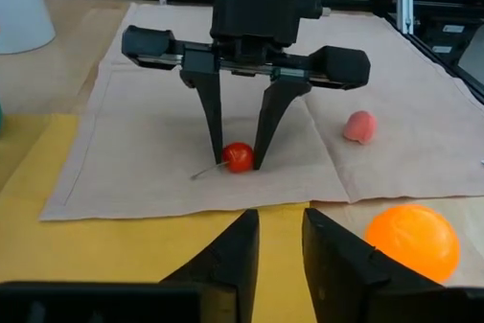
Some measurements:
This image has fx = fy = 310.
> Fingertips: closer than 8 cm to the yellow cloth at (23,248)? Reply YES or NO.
NO
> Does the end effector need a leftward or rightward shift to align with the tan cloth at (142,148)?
left
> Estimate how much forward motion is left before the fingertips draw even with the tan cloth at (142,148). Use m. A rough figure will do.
0.16 m
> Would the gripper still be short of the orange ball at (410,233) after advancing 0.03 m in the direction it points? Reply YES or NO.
YES
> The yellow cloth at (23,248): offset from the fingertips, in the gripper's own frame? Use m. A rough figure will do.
left 0.16 m, down 0.06 m, forward 0.07 m
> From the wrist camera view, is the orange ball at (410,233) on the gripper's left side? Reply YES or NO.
NO
